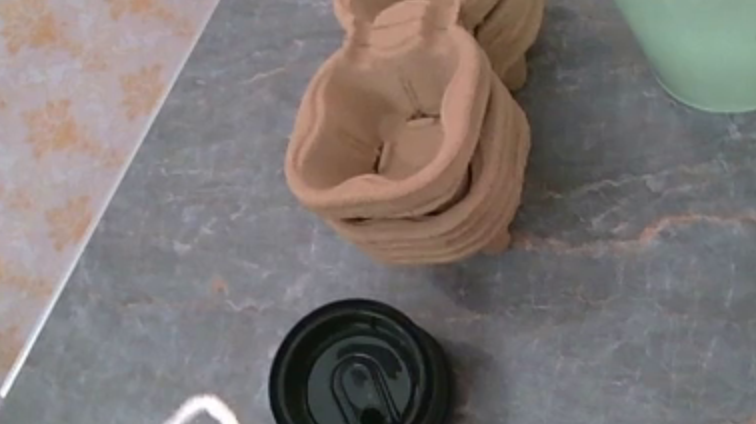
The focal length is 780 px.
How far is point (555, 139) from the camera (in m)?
0.462
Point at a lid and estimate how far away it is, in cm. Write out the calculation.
Location: (361, 377)
Endpoints: (274, 357), (449, 416)
Span in the image = √((449 − 274)² + (416 − 357)²) = 185 px
Actual span ≈ 9.8 cm
Depth = focal length × actual span / span in the image = 780 × 9.8 / 185 = 41.3 cm
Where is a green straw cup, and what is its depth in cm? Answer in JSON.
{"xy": [737, 27], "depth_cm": 34.4}
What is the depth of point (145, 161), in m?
0.664
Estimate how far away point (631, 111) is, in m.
0.442
